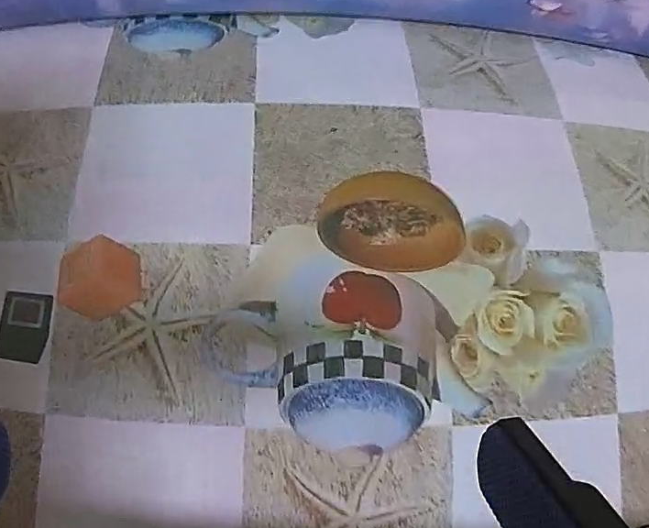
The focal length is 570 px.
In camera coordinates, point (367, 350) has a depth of 7.1 in.
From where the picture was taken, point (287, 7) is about 9.1 in away.
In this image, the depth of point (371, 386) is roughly 6.9 in.
